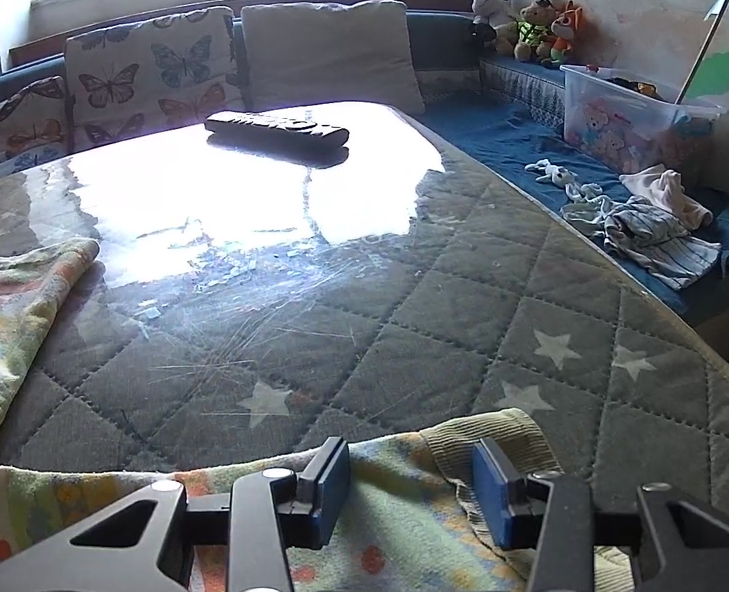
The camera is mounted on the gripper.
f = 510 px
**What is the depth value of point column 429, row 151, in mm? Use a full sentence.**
From the viewpoint of this photo, point column 429, row 151 is 440 millimetres away.

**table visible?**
yep

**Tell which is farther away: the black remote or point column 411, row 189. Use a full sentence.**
Measured from the camera, the farther of the black remote and point column 411, row 189 is the black remote.

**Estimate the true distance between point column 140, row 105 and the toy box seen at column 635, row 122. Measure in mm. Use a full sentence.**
The distance separating point column 140, row 105 and the toy box seen at column 635, row 122 is roughly 1505 millimetres.

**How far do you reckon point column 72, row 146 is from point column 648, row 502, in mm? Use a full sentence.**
Point column 72, row 146 and point column 648, row 502 are 1852 millimetres apart.

